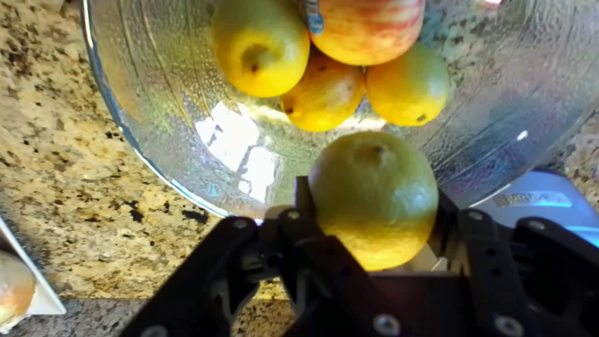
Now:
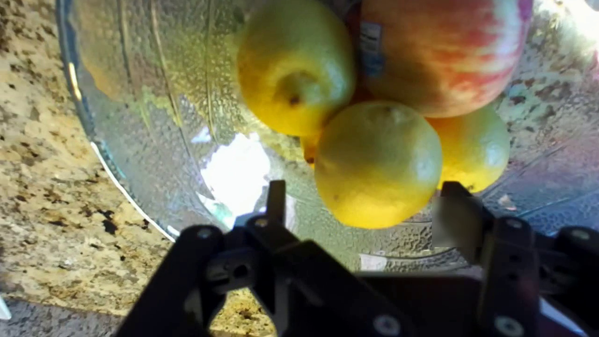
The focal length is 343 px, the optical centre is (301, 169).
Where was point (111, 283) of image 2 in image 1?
[145, 268]
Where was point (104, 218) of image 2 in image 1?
[130, 208]
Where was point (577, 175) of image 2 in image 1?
[515, 95]
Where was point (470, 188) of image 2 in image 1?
[422, 118]
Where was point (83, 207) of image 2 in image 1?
[111, 201]
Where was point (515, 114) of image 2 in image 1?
[459, 54]
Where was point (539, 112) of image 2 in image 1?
[478, 48]
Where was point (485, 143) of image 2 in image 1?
[426, 77]
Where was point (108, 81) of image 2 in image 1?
[123, 75]
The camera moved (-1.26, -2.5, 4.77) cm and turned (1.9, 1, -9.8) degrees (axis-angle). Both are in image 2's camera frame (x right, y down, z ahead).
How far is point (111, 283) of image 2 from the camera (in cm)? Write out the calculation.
Match in image 1: (145, 268)
Lens distortion: small
Corrected for the turn = (145, 268) rotated by (-1.9, -1, 9.8) degrees = (120, 252)
Parallax in y = 252 - 283 = -31 px
Pixels from centre = 252 - 169 = 83 px
Depth = (focal length * move down - pixels from centre * move ahead) / parallax = (343 * (-2.5) - 83 * 4.77) / (-31) = (-857.5 - 395.91) / (-31) = -1253.41 / (-31) = 40.4 cm
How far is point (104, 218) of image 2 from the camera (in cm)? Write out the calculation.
Match in image 1: (130, 208)
Lens distortion: small
Corrected for the turn = (130, 208) rotated by (-1.9, -1, 9.8) degrees = (117, 189)
Parallax in y = 189 - 218 = -29 px
Pixels from centre = 189 - 169 = 20 px
Depth = (focal length * move down - pixels from centre * move ahead) / parallax = (343 * (-2.5) - 20 * 4.77) / (-29) = (-857.5 - 95.4) / (-29) = -952.9 / (-29) = 32.9 cm
